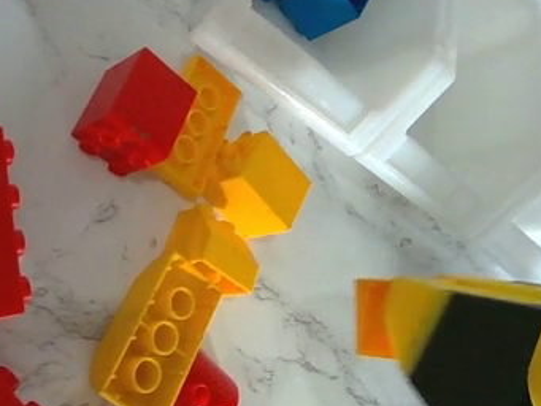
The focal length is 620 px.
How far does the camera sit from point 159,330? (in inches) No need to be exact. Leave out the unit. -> 10
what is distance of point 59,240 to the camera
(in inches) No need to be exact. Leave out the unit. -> 10
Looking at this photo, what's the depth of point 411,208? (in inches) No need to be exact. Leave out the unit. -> 17
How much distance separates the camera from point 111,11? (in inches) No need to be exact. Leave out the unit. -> 11
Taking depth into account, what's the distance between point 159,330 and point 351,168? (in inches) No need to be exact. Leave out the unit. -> 7
